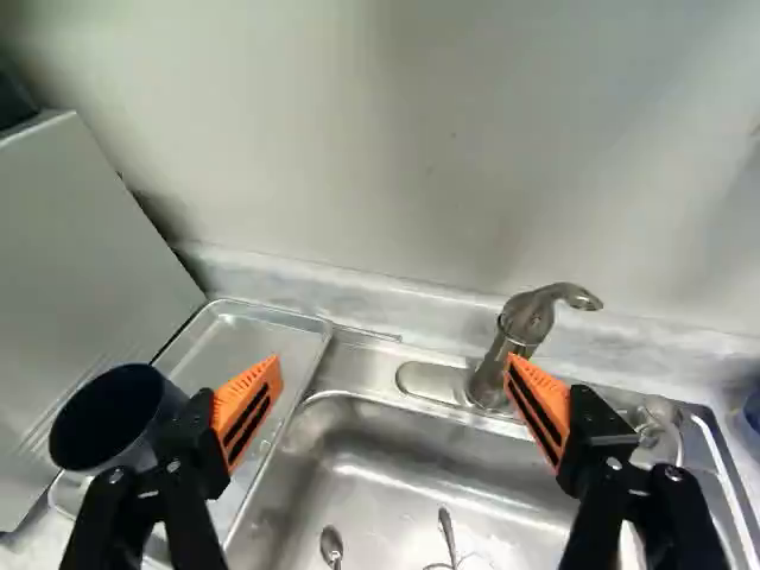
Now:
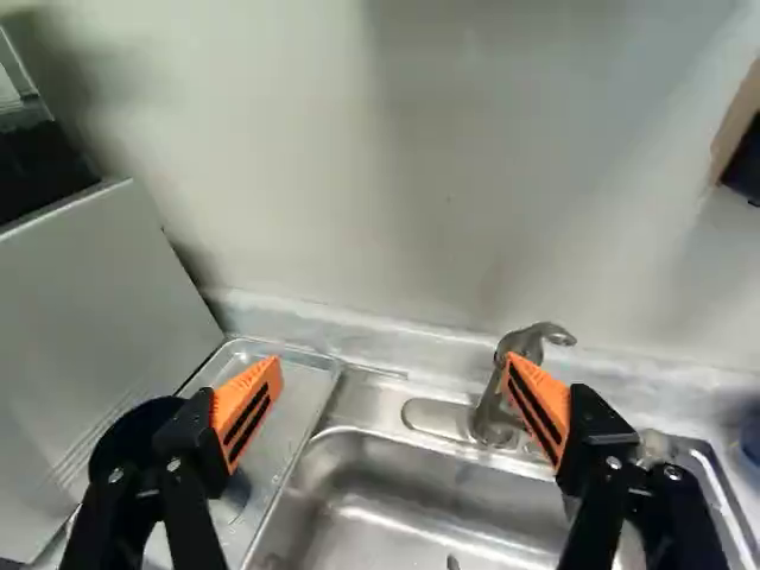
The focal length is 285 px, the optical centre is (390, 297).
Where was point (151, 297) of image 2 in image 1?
[112, 253]
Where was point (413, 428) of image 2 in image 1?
[407, 392]
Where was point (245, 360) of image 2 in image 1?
[230, 323]
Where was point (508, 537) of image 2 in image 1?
[499, 492]
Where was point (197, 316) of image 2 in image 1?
[171, 274]
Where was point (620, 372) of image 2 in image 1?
[627, 337]
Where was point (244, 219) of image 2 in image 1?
[213, 161]
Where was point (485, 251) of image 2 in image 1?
[493, 200]
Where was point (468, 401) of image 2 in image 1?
[466, 365]
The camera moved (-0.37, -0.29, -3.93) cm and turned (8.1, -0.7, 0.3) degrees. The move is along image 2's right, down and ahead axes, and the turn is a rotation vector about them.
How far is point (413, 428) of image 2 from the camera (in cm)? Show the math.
Match in image 1: (407, 392)
Lens distortion: small
Without the rotation = (407, 392) rotated by (-8.1, 0.7, -0.3) degrees = (412, 439)
Shift in y = 439 − 428 = 11 px
Pixels from centre = 439 − 297 = 142 px
Depth = (focal length × move down − pixels from centre × move ahead) / shift = (285 × (-0.29) − 142 × (-3.93)) / 11 = (-82.65 − (-558.06)) / 11 = 475.41 / 11 = 43.2 cm
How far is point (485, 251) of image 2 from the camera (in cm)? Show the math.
Match in image 1: (493, 200)
Lens distortion: small
Without the rotation = (493, 200) rotated by (-8.1, 0.7, -0.3) degrees = (493, 242)
Shift in y = 242 − 251 = -9 px, too small to triangulate
Depth by eye ≈ 36.1 cm
